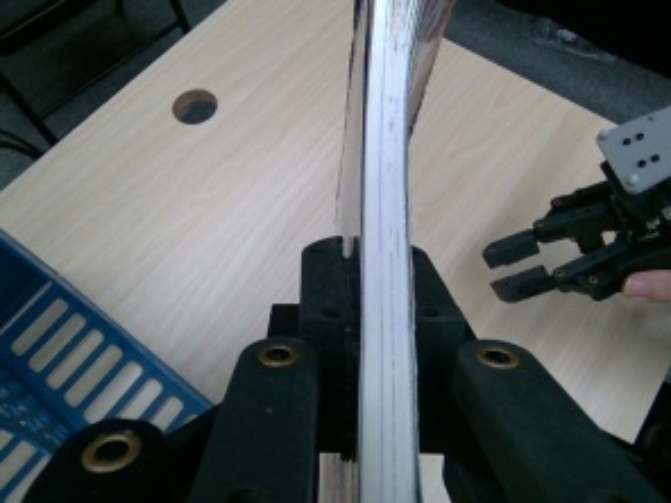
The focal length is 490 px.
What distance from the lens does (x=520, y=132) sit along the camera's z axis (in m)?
0.523

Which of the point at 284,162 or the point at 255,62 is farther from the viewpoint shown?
the point at 255,62

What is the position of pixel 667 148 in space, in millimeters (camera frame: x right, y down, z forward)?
(196, -61, 296)

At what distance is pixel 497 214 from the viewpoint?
48.1 cm

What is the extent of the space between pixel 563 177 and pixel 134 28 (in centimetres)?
146.4

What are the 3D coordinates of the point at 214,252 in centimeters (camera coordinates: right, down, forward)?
(-11.5, 0.1, 46.3)

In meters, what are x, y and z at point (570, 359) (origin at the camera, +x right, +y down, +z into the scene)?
(0.199, 0.091, 0.421)

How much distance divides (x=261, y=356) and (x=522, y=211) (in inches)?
17.89

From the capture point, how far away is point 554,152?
1.680 feet

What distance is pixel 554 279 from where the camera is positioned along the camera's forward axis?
13.82 inches

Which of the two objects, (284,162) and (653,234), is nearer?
(653,234)

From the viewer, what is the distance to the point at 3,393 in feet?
1.130

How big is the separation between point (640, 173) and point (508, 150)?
0.725 feet

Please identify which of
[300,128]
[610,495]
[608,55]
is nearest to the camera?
[610,495]

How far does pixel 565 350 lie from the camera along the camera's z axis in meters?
0.424

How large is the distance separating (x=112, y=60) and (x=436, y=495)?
1515 millimetres

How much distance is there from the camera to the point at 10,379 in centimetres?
39.0

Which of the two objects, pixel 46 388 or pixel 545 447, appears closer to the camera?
pixel 545 447

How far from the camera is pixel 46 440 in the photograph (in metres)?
0.322

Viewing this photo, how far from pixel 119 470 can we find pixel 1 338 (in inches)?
18.13

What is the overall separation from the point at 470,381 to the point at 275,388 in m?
0.027

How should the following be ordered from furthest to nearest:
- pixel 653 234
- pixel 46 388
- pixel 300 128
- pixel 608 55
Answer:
pixel 608 55, pixel 300 128, pixel 46 388, pixel 653 234

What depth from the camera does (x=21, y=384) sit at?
399mm
